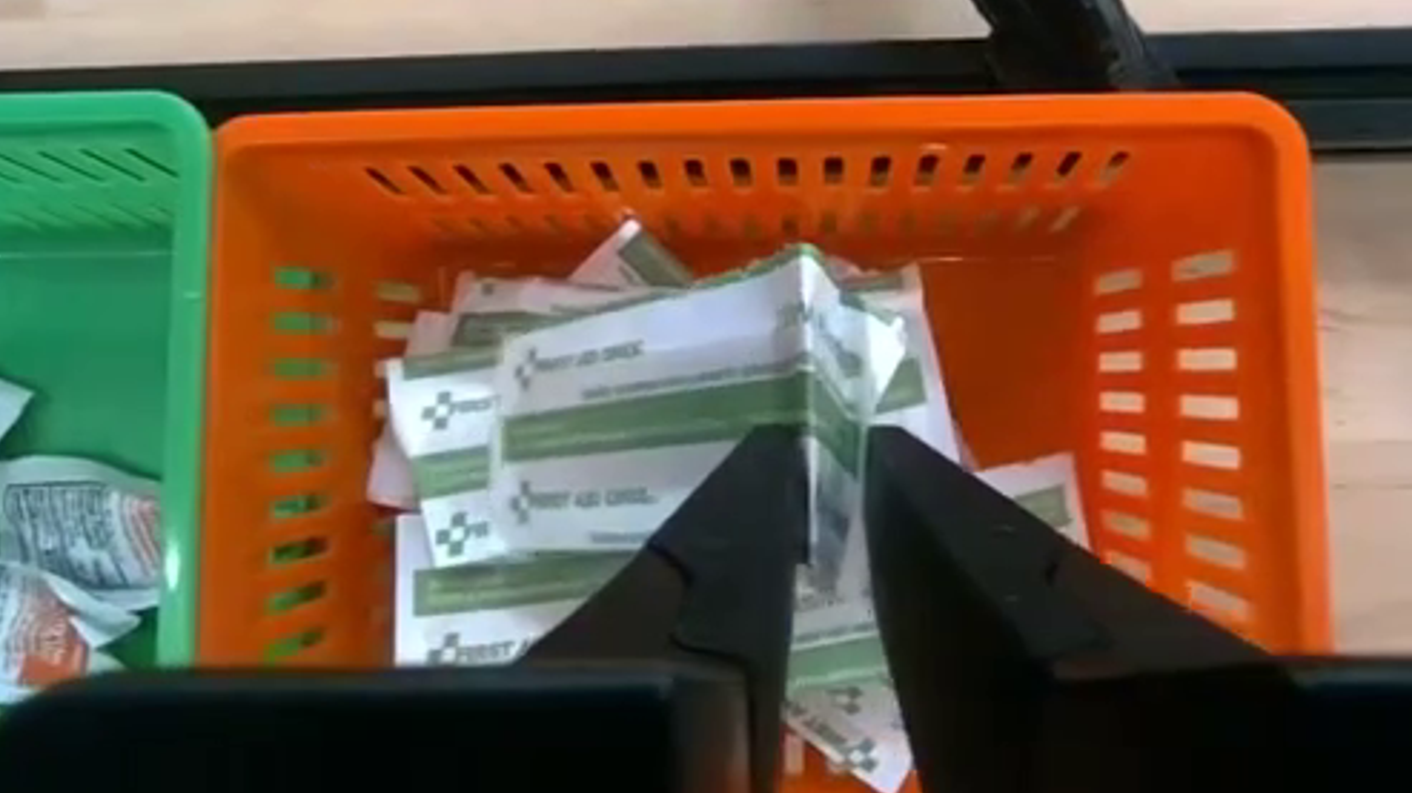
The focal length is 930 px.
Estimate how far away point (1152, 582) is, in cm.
14.7
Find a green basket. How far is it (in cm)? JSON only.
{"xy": [10, 204], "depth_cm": 16.3}
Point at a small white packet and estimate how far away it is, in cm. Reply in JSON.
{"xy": [75, 513], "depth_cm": 17.1}
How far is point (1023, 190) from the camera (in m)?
0.145
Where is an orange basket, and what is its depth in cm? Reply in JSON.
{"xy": [1098, 216], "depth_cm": 15.5}
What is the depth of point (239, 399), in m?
0.130
